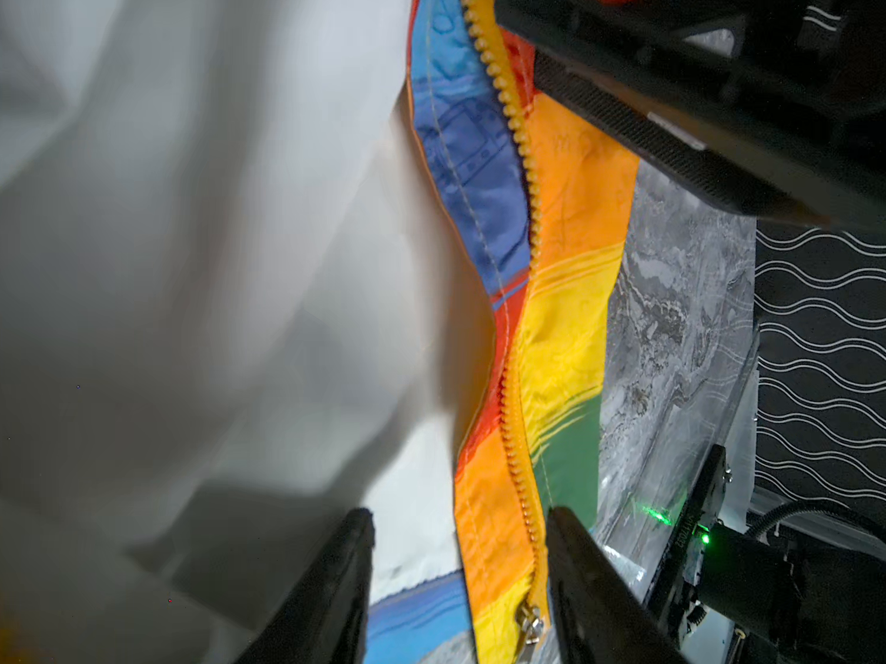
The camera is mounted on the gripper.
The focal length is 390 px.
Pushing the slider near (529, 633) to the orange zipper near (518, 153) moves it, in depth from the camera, closer
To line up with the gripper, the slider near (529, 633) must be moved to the left in this image.
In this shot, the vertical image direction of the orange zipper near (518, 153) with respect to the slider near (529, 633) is up.
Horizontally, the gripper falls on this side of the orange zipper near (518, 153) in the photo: left
